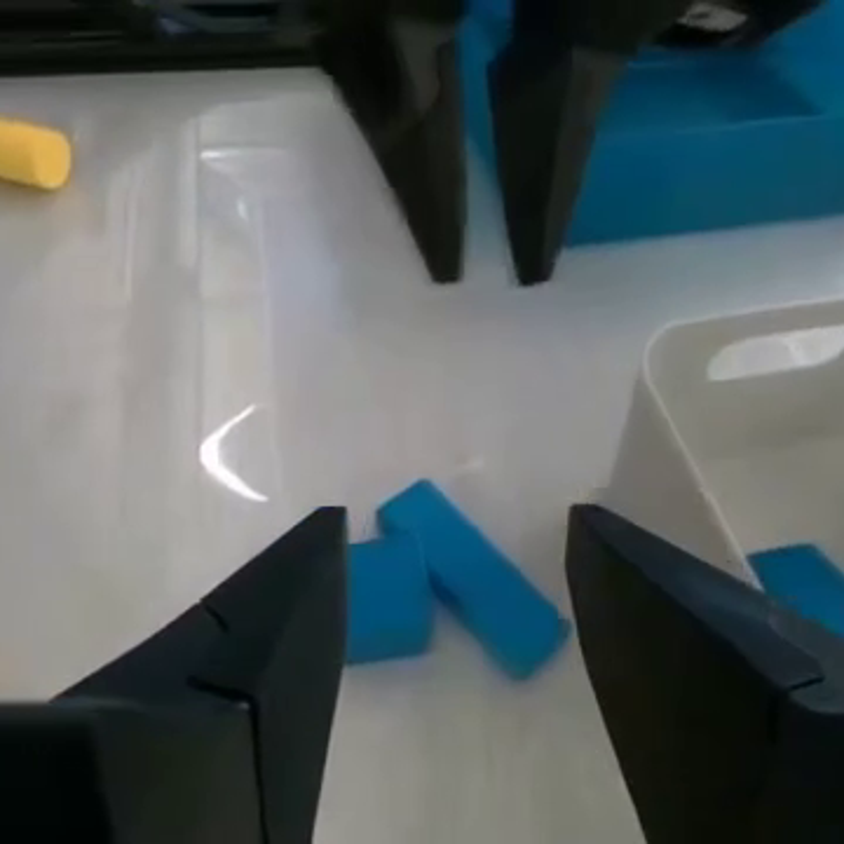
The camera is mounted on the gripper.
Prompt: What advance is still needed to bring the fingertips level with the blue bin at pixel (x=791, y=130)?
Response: 27.7 centimeters

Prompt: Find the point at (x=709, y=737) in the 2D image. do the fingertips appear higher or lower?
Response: higher

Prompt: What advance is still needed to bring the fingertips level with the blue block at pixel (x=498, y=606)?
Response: 11.5 centimeters

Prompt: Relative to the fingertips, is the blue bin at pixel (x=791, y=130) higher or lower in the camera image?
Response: higher

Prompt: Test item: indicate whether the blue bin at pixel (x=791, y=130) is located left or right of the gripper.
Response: right

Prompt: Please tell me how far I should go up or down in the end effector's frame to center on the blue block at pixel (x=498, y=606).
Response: 8.9 centimeters down

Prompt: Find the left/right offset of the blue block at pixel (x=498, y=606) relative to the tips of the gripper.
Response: 2.0 centimeters right

